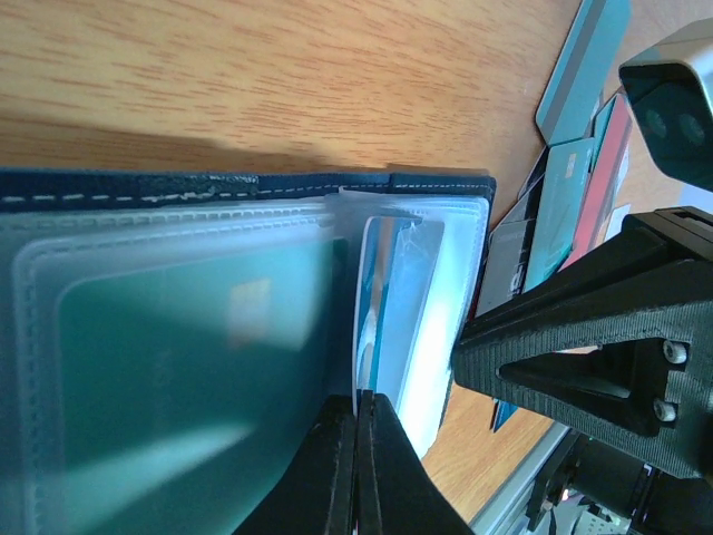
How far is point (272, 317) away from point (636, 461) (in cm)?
47.7

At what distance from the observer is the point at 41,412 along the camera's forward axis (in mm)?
62

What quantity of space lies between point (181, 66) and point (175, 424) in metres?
0.061

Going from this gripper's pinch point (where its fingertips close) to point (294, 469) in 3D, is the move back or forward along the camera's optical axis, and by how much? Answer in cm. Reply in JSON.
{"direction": "back", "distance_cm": 3.2}

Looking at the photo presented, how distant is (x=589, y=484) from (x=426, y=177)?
44.7 cm

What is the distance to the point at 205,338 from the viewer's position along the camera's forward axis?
80mm

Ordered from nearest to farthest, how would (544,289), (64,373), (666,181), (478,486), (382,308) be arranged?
1. (64,373)
2. (382,308)
3. (544,289)
4. (478,486)
5. (666,181)

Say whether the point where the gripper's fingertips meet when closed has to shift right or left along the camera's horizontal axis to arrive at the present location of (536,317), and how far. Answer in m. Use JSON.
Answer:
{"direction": "right", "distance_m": 0.058}

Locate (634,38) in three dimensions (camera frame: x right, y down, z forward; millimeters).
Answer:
(147, -118, 226)

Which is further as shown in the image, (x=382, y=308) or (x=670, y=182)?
(x=670, y=182)

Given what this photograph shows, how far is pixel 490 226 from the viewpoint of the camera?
0.539 ft

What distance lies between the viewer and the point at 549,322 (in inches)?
5.17

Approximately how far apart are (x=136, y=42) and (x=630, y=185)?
35.3 cm

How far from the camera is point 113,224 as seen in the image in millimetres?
63

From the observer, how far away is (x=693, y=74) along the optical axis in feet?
0.361

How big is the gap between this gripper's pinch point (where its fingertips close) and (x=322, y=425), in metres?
0.020

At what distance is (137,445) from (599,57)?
0.742ft

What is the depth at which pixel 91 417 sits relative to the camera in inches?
2.65

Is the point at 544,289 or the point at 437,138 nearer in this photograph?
the point at 437,138

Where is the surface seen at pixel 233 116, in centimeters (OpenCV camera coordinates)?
(-2.1, -2.5, 7.5)

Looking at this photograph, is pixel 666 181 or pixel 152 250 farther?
pixel 666 181

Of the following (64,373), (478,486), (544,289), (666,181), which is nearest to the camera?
(64,373)

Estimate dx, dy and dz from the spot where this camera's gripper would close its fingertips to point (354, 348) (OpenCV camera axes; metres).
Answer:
(0.000, -0.015, 0.002)

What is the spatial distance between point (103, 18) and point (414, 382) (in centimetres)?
12.0

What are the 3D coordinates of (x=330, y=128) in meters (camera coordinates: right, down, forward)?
(-0.005, -0.029, 0.092)

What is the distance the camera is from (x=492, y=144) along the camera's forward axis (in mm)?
147

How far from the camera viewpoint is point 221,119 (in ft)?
0.240
